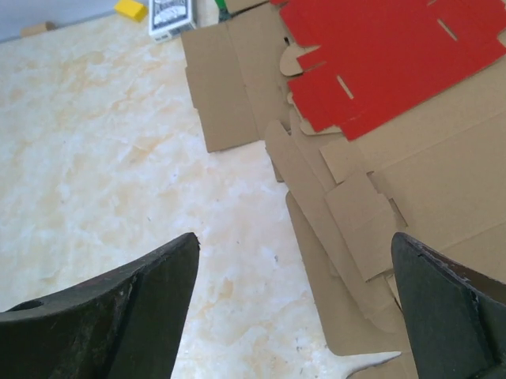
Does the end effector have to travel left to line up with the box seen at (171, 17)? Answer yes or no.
yes
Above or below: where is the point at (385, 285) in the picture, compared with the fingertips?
below
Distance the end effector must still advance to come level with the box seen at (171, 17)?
approximately 39.7 centimetres
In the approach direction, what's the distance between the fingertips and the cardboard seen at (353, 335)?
approximately 1.3 centimetres
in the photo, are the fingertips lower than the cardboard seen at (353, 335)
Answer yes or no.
no
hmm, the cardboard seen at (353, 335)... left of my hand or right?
right
